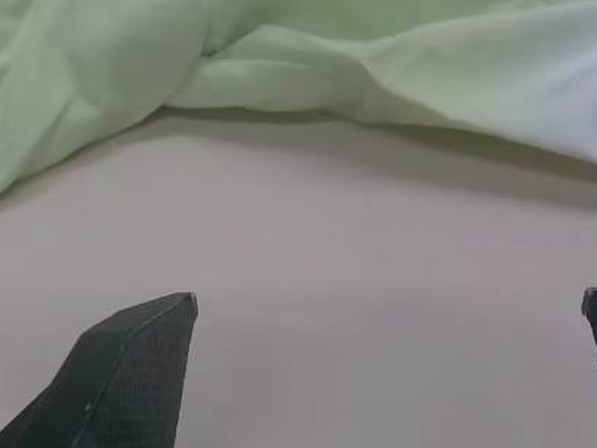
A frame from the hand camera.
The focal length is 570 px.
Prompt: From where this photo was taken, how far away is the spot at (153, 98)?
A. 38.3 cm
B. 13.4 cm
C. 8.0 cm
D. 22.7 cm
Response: D

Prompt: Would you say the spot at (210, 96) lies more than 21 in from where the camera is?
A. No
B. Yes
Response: A

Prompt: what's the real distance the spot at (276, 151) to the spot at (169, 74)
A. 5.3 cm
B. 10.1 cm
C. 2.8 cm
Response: A

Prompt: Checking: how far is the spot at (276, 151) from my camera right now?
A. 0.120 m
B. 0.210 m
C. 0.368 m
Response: B

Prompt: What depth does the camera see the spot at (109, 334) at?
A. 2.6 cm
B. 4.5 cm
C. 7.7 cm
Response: C

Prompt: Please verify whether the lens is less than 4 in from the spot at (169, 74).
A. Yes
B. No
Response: B

